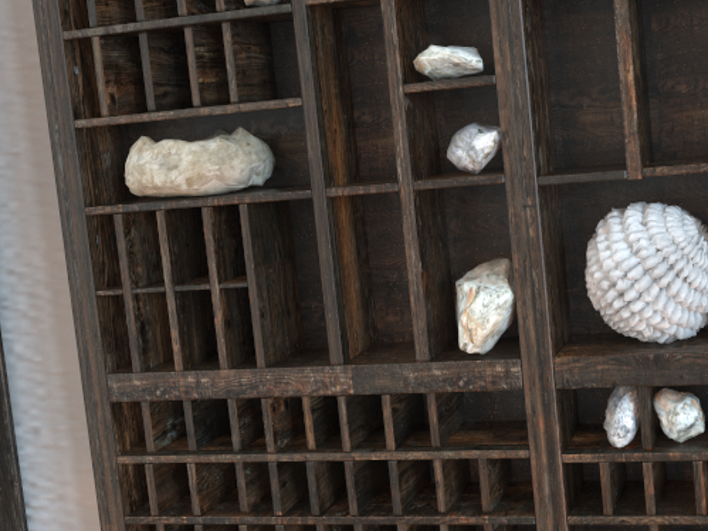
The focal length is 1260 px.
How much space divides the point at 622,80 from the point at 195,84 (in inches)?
8.0

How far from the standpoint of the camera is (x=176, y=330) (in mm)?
619

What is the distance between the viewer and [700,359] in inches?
21.2

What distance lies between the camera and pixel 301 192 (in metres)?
0.59

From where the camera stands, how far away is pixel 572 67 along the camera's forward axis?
588 millimetres

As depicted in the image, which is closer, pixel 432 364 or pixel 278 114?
pixel 432 364

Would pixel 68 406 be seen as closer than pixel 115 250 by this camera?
No

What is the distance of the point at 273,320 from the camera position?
62 centimetres

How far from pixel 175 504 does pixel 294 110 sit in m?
0.21

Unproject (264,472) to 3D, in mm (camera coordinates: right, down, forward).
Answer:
(-45, 105, 647)

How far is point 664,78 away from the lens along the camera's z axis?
575 millimetres

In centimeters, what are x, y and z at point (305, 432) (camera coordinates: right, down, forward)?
(-2, 8, 61)

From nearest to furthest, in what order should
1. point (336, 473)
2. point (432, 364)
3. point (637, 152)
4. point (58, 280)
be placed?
point (637, 152), point (432, 364), point (336, 473), point (58, 280)

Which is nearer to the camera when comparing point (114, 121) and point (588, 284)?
point (588, 284)

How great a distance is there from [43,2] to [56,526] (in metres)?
0.30

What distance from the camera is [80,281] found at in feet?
2.08

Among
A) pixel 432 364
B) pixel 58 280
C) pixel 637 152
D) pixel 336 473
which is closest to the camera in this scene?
pixel 637 152

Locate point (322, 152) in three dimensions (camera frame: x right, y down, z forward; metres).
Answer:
(-0.01, -0.05, 0.58)

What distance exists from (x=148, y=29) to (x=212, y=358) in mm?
168

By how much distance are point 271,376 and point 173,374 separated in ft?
0.17

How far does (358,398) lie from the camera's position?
612 millimetres

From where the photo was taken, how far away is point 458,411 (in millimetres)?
621

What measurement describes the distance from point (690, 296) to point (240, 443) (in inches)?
9.1
